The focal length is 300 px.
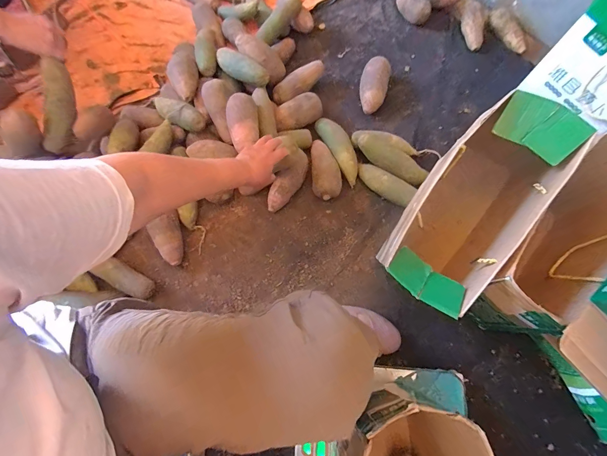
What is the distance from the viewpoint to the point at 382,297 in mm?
714

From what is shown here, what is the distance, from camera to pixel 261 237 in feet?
2.52

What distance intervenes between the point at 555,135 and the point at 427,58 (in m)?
0.57

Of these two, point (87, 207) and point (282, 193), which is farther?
point (282, 193)

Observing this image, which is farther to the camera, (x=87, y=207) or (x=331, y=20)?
(x=331, y=20)

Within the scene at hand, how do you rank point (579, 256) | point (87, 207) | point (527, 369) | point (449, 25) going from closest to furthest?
point (87, 207) → point (579, 256) → point (527, 369) → point (449, 25)

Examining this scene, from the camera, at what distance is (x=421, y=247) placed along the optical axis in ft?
2.39

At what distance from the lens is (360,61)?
0.92 m

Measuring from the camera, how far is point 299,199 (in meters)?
0.79

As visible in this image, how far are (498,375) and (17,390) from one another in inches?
31.49

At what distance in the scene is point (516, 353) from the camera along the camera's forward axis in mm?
664

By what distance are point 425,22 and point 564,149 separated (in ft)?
2.21

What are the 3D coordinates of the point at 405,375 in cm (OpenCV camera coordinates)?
(19.7, 28.4, 58.6)

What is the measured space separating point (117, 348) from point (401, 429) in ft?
1.59

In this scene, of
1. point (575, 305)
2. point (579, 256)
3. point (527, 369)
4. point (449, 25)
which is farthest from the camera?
point (449, 25)

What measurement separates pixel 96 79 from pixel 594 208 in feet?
4.25

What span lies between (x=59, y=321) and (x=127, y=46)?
897 mm

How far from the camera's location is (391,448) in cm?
53.1

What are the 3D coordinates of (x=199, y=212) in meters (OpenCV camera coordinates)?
(-0.264, -0.040, 0.767)

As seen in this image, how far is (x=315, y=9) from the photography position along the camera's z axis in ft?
3.15

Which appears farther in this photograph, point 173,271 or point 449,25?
point 449,25

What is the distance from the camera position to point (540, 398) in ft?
2.12

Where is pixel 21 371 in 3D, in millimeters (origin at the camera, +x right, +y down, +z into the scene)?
(-180, 92, 193)
